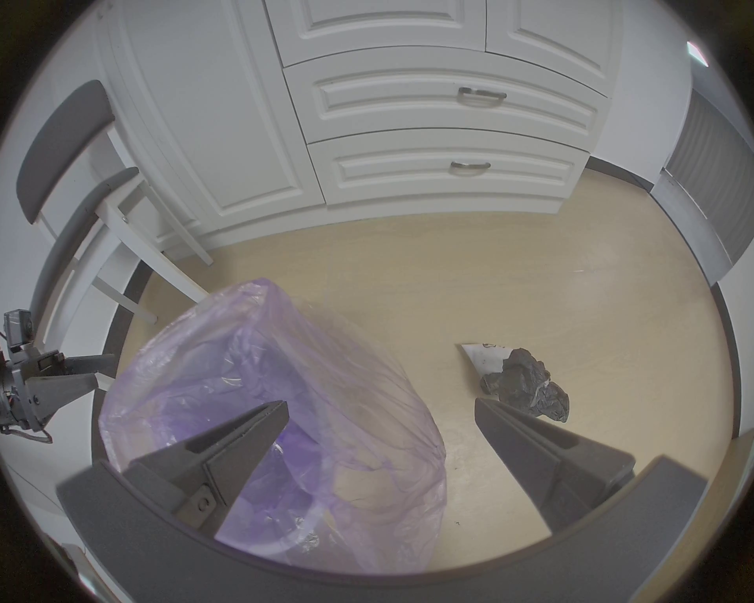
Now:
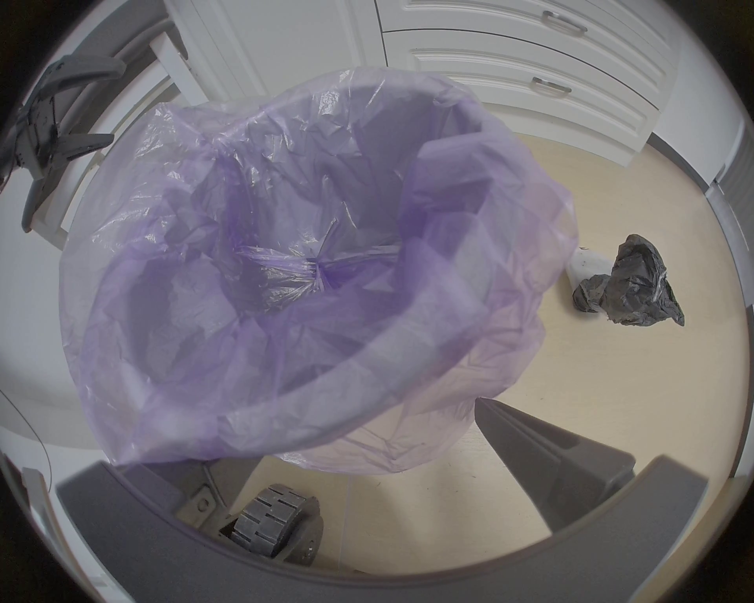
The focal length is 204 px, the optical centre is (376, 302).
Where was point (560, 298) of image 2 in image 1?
[470, 386]
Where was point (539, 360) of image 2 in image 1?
[450, 441]
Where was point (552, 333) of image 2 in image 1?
[461, 417]
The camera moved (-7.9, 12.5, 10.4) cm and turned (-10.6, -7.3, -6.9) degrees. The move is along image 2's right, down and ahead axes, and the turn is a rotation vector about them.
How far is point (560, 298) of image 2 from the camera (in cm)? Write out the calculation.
In image 1: (470, 386)
Lens distortion: too large to triangulate
Depth ≈ 25.1 cm
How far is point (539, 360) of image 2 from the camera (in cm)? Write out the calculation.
In image 1: (450, 441)
Lens distortion: too large to triangulate
Depth ≈ 23.1 cm
